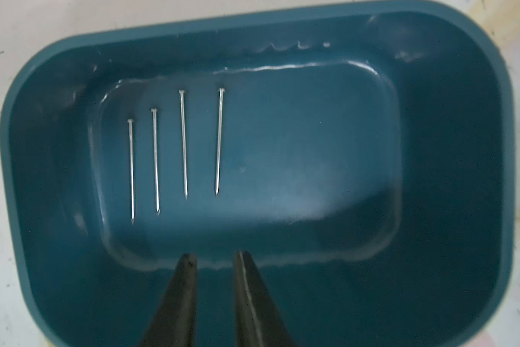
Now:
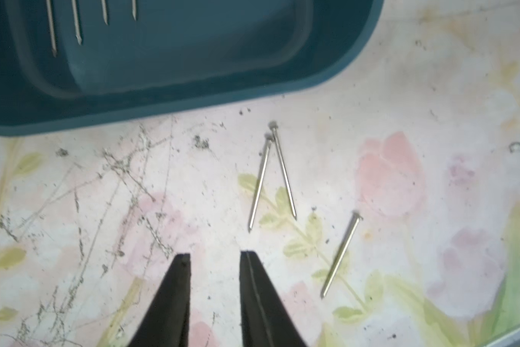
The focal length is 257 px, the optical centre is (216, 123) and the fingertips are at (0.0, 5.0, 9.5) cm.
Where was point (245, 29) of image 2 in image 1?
[327, 216]
